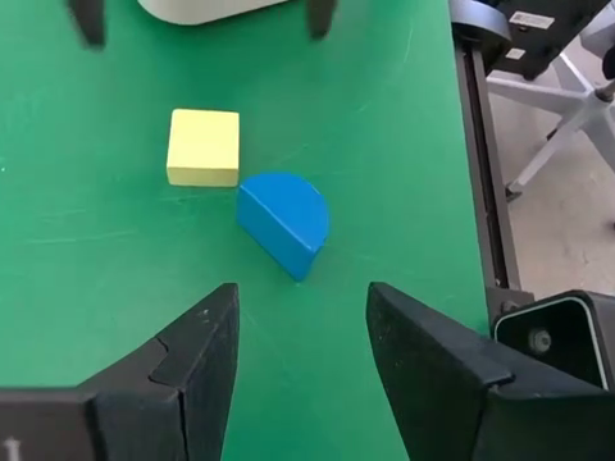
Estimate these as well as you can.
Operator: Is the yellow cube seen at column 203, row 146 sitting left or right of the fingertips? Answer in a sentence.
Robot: Relative to the end effector, the yellow cube seen at column 203, row 146 falls on the left.
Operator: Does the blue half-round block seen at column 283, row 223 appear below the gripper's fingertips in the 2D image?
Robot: No.
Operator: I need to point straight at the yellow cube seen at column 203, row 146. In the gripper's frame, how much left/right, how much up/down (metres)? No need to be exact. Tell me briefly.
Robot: The gripper should go 0.04 metres left and 0.03 metres up.
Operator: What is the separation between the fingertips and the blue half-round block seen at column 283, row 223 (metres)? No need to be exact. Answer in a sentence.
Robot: The distance from the fingertips to the blue half-round block seen at column 283, row 223 is 0.05 metres.
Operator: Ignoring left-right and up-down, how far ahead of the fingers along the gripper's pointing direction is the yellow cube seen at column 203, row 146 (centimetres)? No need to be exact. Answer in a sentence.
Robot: Along the gripper's pointing direction, the yellow cube seen at column 203, row 146 lies ahead of the fingertips by 9 centimetres.
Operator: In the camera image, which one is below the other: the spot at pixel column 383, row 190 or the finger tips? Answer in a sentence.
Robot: In the camera image, the finger tips are below the spot at pixel column 383, row 190.
